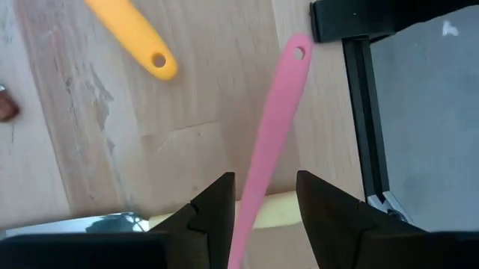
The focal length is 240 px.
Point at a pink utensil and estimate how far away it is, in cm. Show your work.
Position in the image: (287, 89)
Edge pixels: (253, 147), (278, 155)
Apparent size = sqrt((278 - 253)**2 + (155 - 147)**2) = 26 px
Physical size ~ 1.4 cm
Distance = focal length * physical size / apparent size = 240 * 1.4 / 26 = 12.9 cm
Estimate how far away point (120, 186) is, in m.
0.14
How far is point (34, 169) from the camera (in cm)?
13.4
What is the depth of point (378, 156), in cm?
17.5
